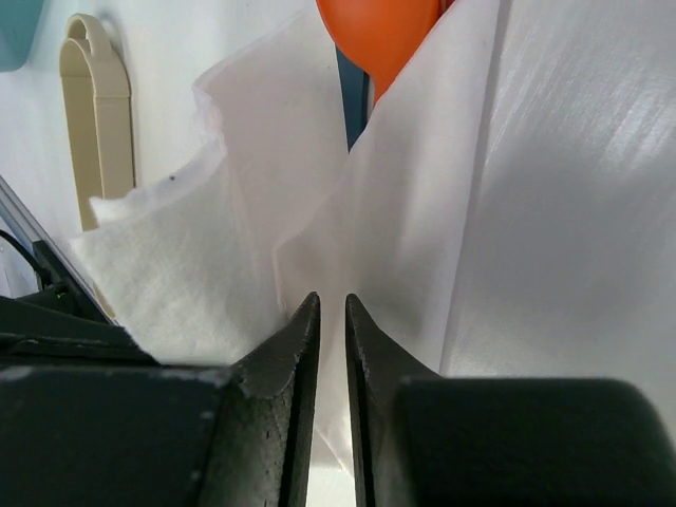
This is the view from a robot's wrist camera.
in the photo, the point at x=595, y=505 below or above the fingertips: below
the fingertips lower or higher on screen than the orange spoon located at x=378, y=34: lower
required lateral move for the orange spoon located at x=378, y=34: right
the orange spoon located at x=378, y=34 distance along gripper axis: 0.04 metres
